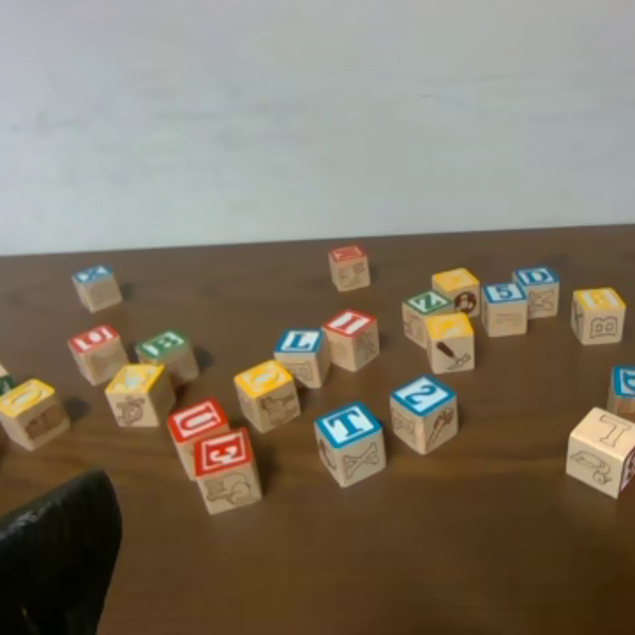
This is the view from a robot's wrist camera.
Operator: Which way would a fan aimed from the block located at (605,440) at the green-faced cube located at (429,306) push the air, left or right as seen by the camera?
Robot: left
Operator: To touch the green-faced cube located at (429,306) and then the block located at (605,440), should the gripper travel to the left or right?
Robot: right
